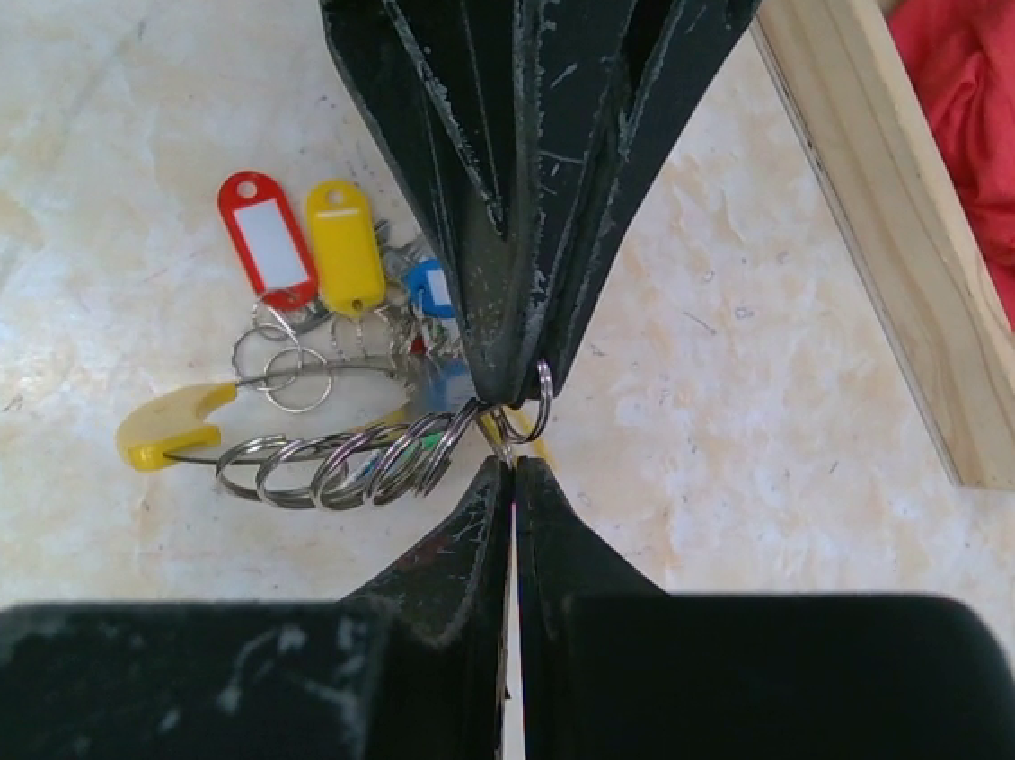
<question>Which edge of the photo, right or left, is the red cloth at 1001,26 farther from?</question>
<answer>Left</answer>
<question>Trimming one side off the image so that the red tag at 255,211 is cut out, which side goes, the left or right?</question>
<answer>Left</answer>
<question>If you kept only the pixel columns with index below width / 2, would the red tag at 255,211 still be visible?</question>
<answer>Yes</answer>
